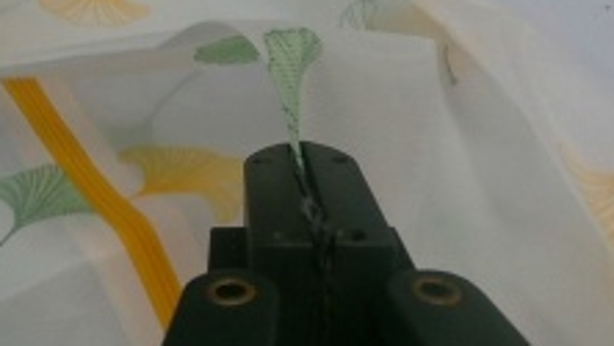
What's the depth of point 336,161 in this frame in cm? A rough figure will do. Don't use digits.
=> eleven centimetres
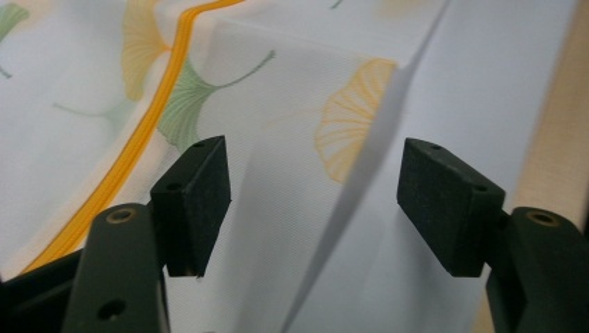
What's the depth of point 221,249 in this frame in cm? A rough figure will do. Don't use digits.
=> twelve centimetres
